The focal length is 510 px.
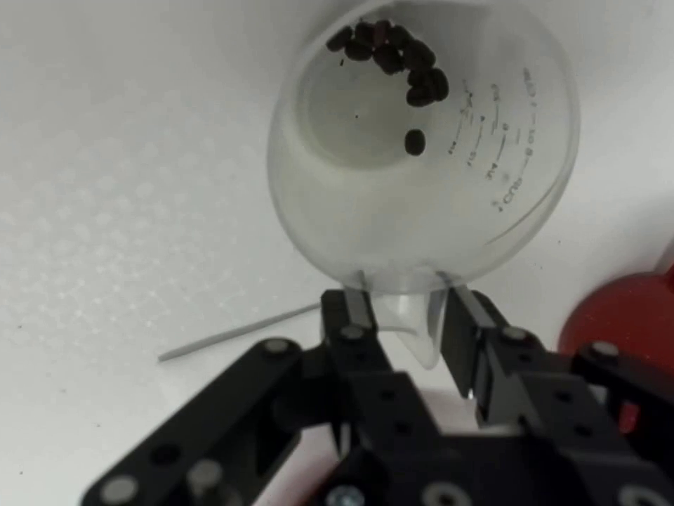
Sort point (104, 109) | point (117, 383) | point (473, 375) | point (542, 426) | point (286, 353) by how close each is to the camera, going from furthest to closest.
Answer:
1. point (117, 383)
2. point (104, 109)
3. point (473, 375)
4. point (286, 353)
5. point (542, 426)

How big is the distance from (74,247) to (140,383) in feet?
0.27

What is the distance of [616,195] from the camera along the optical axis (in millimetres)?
259

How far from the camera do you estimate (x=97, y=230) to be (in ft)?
0.78

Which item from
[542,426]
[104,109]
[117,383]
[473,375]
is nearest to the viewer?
[542,426]

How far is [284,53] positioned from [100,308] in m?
0.15

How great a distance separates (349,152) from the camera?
0.700ft

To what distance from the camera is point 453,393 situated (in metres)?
0.28

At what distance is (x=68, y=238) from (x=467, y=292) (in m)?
0.18

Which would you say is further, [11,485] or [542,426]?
[11,485]

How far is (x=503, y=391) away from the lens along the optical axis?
0.372 feet

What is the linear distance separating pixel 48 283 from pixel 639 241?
29.4cm

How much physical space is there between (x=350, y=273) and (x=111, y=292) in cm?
14.8

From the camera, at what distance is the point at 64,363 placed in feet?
0.85

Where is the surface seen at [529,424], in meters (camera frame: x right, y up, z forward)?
(0.035, -0.032, 0.098)

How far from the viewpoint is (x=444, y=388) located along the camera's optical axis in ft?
0.92

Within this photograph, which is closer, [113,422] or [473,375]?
[473,375]

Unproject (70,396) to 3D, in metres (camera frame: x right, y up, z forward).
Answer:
(-0.142, -0.076, 0.267)

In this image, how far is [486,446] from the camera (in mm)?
96

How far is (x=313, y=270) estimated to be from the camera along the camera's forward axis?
0.26 meters

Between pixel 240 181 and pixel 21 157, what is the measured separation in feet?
0.32

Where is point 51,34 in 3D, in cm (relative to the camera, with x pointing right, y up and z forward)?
(-11.7, 9.0, 20.5)

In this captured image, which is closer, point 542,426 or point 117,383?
point 542,426
